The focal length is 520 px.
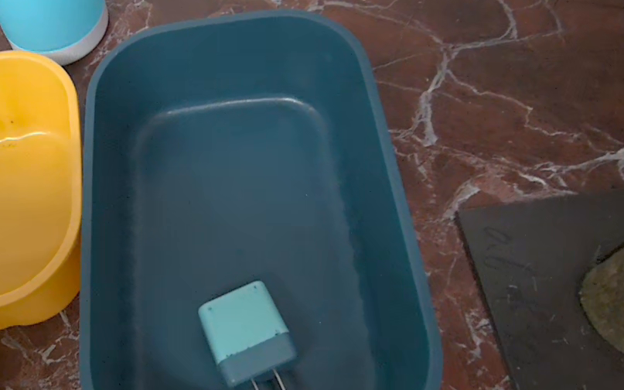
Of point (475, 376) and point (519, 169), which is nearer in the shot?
point (475, 376)

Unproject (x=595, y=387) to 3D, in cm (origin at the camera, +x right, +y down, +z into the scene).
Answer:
(14.1, 9.6, 31.3)

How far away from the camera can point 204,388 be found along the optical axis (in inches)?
11.05

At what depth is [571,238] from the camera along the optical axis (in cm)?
35.5

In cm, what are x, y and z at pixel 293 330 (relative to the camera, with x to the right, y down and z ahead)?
(-1.3, 7.3, 30.4)

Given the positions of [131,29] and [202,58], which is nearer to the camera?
[202,58]

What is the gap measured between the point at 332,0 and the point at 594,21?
0.180 meters

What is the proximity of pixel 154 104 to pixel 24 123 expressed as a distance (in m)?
0.095

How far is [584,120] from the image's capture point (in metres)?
0.403

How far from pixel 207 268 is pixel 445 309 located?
140 mm

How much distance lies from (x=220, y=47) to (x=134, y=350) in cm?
18.7

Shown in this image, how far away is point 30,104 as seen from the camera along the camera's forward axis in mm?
328

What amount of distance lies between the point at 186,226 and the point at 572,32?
30.3 cm

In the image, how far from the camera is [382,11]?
437 millimetres

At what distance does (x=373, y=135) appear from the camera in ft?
0.995

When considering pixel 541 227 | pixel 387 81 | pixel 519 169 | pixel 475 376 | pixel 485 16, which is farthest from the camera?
pixel 485 16

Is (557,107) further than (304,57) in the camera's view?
Yes

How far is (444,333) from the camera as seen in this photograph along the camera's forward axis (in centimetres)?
32.1

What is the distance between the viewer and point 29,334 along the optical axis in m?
0.285

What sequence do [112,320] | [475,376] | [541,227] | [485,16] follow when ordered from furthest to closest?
[485,16] > [541,227] > [475,376] > [112,320]

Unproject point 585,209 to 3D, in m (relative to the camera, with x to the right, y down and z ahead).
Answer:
(0.155, 0.011, 0.367)

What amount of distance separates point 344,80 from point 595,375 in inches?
7.98

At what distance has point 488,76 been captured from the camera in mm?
414
